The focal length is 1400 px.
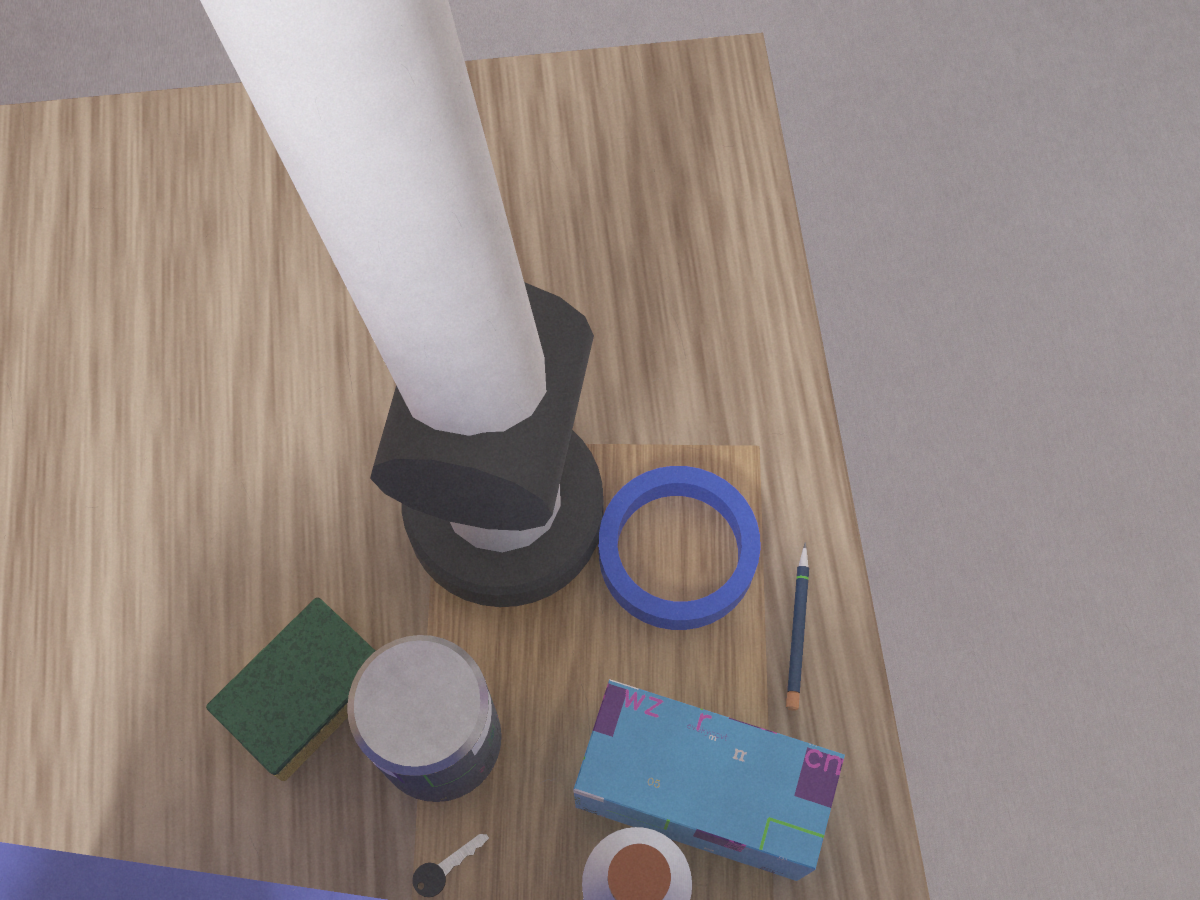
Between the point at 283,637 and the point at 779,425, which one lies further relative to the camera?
the point at 779,425

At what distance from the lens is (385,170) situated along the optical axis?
466mm

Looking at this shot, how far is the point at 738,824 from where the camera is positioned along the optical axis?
0.740m

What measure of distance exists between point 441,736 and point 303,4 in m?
0.431

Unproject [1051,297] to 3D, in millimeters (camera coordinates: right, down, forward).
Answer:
(580, -196, 1796)

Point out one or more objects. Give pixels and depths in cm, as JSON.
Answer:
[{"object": "box", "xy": [708, 781], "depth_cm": 74.8}, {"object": "pen", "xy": [798, 632], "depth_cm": 84.9}]

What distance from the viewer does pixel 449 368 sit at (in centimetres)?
60.2

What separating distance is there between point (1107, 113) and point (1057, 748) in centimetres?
87.2

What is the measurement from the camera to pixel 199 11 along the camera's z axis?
77.26 inches

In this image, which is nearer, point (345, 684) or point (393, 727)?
point (393, 727)

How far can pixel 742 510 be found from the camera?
859 millimetres

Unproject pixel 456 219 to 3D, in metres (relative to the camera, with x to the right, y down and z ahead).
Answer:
(-0.052, -0.084, 0.511)

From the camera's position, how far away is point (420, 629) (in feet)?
2.814

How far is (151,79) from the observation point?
1.920 metres

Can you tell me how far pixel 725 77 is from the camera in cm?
100.7

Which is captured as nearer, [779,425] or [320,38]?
[320,38]

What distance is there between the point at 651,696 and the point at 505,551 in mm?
134

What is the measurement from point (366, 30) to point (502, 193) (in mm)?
568
